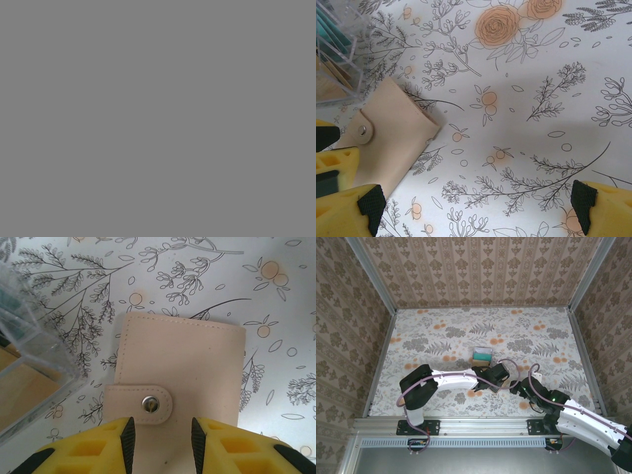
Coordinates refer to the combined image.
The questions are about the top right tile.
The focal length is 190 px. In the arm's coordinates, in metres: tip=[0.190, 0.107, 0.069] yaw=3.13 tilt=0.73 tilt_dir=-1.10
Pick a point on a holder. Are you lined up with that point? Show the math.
Holder: pixel (395, 133)
Spot straight below the gripper: (506, 178)
Error right in the picture ≈ -0.094 m
Error up in the picture ≈ 0.038 m
Picture right, in the arm's axes = (cos(yaw), sin(yaw)) = (cos(3.13), sin(3.13)) = (-1.000, 0.012)
Picture up, in the arm's axes = (-sin(yaw), cos(yaw)) = (-0.012, -1.000)
Move = error right * picture right + error up * picture up = -0.094 * (-1.000, 0.012) + 0.038 * (-0.012, -1.000) = (0.094, -0.039) m
Goal = tip + move = (0.190, 0.107) + (0.094, -0.039) = (0.284, 0.068) m
Length of the move = sqrt(0.094^2 + (-0.039)^2) = 0.102 m
Lined up (within 0.02 m)? 0.102 >= 0.02, so no
